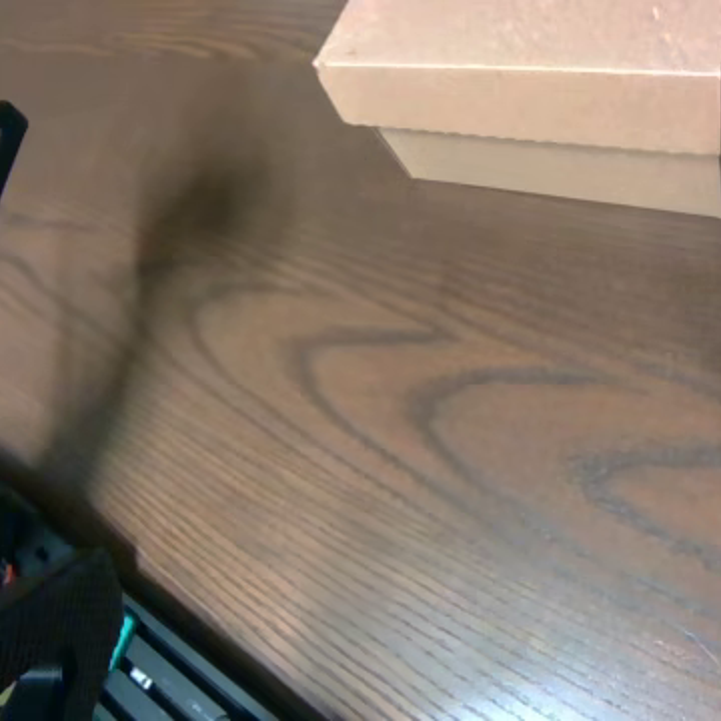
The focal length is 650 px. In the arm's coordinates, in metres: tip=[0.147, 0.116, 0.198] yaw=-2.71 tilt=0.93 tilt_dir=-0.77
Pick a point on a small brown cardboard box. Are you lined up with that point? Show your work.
Small brown cardboard box: at (573, 99)
Where the gripper would land if lowered straight down: (647, 625)
Gap right in the picture: about 0.011 m, ignoring height (the point only appears left of the landing spot because of the viewpoint)
Gap up in the picture: about 0.199 m
Picture right, in the arm's axes = (cos(yaw), sin(yaw)) = (cos(-2.71), sin(-2.71)) = (-0.908, -0.418)
Picture up, in the arm's axes = (-sin(yaw), cos(yaw)) = (0.418, -0.908)
Move = gap right * picture right + gap up * picture up = 0.011 * (-0.908, -0.418) + 0.199 * (0.418, -0.908) = (0.073, -0.185) m
Goal = tip + move = (0.147, 0.116) + (0.073, -0.185) = (0.220, -0.069) m
Length of the move = sqrt(0.073^2 + (-0.185)^2) = 0.199 m
Lined up (within 0.02 m)? 0.199 >= 0.02, so no
